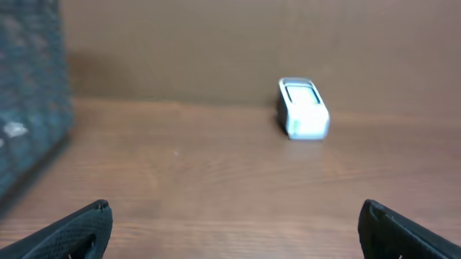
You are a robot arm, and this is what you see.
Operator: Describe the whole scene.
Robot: A blurry view across a brown, wood-like surface with a plain tan wall behind it. A small pale blue and dark object sits towards the back right, and part of a dark teal patterned object shows at the left edge. Two black gripper fingertips poke in at the bottom corners.
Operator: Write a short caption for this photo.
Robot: Gripper's view across a mostly bare tabletop
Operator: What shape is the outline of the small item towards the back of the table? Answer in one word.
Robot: Rectangular
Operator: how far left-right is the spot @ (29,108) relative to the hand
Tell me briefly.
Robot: 0.249 m left.
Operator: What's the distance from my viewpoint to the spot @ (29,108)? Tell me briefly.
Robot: Looks like 0.287 m.
